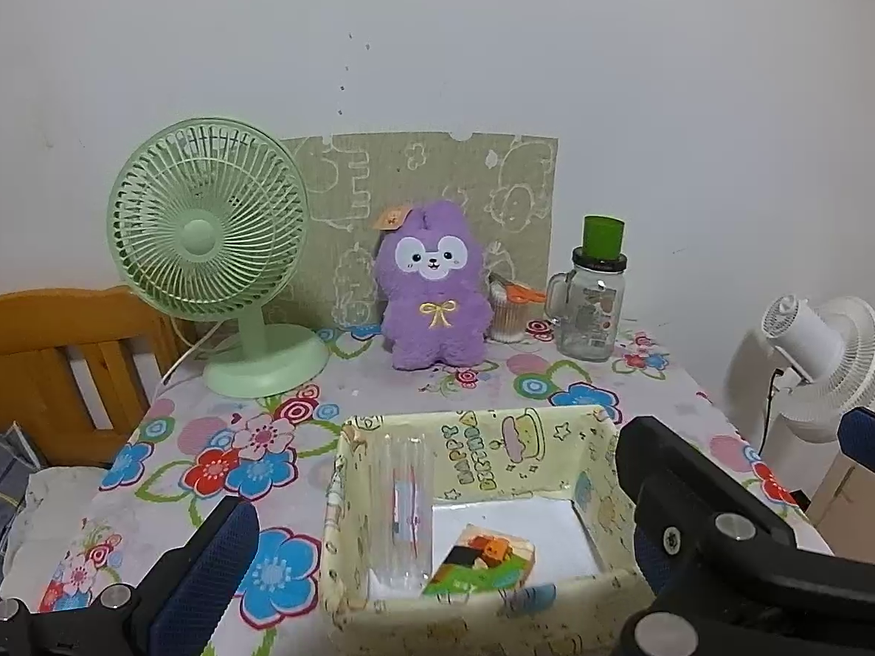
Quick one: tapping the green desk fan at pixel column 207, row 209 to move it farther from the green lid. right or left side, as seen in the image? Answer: right
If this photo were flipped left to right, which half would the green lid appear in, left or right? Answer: left
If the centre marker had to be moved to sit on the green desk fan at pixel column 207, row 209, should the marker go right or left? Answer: left
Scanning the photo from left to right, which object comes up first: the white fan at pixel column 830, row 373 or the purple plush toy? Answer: the purple plush toy
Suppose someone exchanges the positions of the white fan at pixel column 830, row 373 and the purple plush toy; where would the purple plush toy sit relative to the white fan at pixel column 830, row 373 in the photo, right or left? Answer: right
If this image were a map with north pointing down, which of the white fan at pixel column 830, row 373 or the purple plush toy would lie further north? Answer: the white fan
